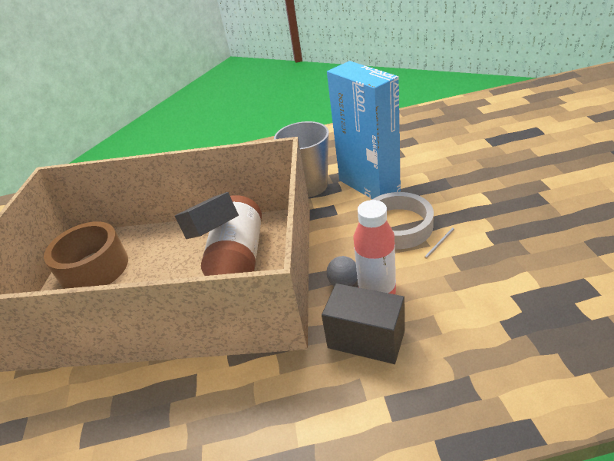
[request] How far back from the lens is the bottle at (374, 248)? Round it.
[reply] approximately 20 inches
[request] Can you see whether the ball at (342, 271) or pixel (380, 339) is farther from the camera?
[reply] the ball at (342, 271)
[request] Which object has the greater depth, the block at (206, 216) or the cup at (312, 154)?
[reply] the cup
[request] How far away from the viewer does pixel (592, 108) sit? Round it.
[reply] approximately 32 inches
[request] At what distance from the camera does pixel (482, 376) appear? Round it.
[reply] approximately 19 inches
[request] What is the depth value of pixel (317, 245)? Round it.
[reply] approximately 26 inches
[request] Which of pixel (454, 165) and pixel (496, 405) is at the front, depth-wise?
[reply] pixel (496, 405)
